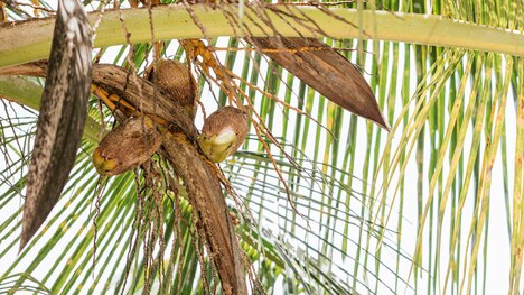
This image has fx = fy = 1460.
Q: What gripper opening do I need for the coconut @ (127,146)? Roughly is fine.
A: around 0.1 meters
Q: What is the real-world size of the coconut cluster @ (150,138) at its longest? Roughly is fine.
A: around 0.4 meters
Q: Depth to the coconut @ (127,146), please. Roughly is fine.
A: around 3.9 meters
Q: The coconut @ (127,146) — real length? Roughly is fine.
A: around 0.2 meters
